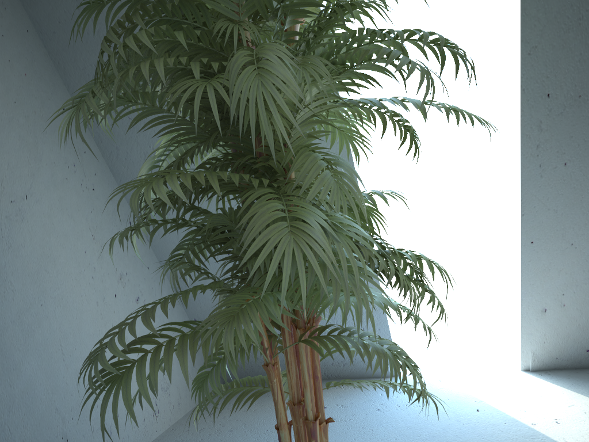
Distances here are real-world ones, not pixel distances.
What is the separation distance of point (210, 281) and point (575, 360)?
1.99 meters

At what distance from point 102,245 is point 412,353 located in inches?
79.9

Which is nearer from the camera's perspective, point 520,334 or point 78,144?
point 78,144

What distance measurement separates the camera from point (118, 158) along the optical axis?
2328 mm

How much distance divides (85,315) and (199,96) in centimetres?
154

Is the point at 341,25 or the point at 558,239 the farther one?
the point at 558,239

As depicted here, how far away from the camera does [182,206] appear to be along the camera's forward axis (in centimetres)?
132

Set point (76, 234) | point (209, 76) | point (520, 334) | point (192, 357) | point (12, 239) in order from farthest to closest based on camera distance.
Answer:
point (520, 334) → point (76, 234) → point (12, 239) → point (209, 76) → point (192, 357)

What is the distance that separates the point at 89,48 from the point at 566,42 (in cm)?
178

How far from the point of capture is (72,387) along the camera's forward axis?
1.97 m

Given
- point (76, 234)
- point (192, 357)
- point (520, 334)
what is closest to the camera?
point (192, 357)

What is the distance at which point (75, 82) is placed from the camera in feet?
6.97

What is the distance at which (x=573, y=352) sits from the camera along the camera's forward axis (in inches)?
106

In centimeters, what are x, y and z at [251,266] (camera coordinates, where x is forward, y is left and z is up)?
(98, 8, -9)

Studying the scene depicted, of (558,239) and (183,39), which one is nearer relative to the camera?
(183,39)

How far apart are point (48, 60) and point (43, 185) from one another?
0.52 m

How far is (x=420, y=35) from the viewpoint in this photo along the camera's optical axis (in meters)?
1.00

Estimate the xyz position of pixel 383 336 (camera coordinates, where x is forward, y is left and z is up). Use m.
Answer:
(2.81, -0.49, -0.64)

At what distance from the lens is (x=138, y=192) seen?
0.83 metres

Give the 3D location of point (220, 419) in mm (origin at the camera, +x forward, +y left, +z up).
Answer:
(2619, 379, -1020)

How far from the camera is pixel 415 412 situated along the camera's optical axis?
7.86 ft

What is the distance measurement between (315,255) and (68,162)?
5.43 feet

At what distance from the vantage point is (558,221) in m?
2.21
